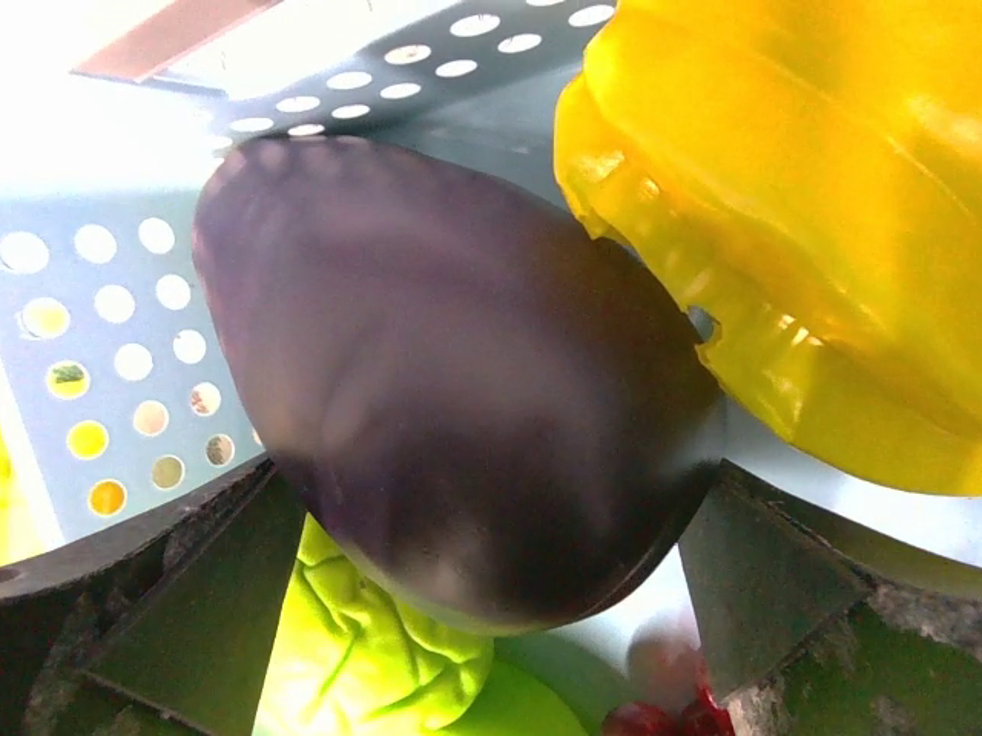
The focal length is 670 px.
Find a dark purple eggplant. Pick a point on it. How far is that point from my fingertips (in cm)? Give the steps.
Where the fingertips would meet: at (486, 457), depth ≈ 14.9 cm
Dark purple eggplant: at (476, 387), depth ≈ 9.4 cm
Ahead = object depth − fingertip depth = 9.4 − 14.9 = -5.5 cm
Right of the fingertips ≈ -0.1 cm
Down from the fingertips ≈ -1.7 cm
Distance = √(ahead² + right² + down²) = √((-5.5)² + (-0.1)² + (-1.7)²) = 5.8 cm
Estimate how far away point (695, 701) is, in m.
0.161
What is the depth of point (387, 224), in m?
0.107
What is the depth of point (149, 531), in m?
0.091
